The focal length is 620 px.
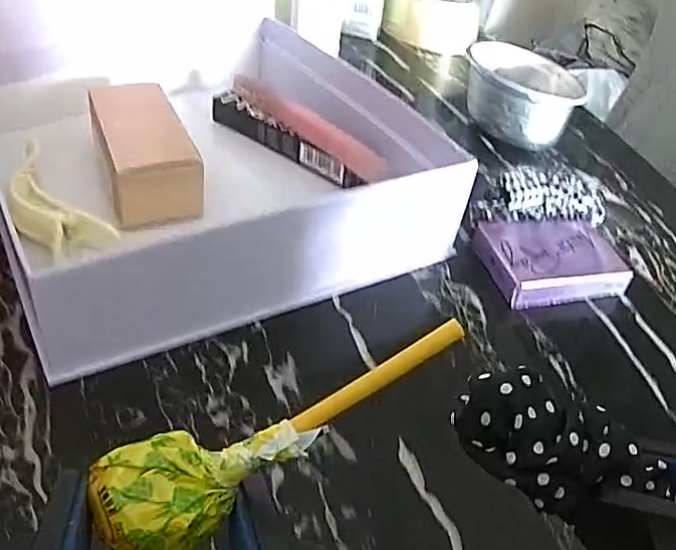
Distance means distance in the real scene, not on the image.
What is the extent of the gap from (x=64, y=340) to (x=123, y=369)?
3.1 centimetres

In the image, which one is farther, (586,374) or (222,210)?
(222,210)

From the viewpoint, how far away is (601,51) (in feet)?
6.246

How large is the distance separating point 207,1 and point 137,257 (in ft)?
0.877

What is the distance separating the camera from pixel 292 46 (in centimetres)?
41.3

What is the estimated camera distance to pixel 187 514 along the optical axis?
10.1cm

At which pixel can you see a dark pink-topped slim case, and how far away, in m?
(301, 133), 0.362 m

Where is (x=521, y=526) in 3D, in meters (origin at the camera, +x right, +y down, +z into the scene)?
(0.079, 0.095, 0.226)

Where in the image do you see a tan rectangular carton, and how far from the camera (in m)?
(145, 153), 0.295 m

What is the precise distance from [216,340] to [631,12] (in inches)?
86.47

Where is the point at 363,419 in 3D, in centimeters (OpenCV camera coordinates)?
(1.2, 5.9, 25.1)

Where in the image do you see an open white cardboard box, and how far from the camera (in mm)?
(255, 251), 253 mm

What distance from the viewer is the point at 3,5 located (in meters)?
0.336

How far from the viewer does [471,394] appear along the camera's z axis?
14.9cm

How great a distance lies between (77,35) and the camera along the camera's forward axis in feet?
1.175

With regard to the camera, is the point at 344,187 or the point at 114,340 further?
the point at 344,187

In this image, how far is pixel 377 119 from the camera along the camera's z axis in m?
0.364

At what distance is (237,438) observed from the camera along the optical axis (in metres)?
0.232

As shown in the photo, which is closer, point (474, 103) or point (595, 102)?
point (474, 103)

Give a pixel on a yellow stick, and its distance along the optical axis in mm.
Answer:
(160, 503), 100 mm

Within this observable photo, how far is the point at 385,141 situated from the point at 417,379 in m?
0.152

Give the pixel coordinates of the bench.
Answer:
(357,353)
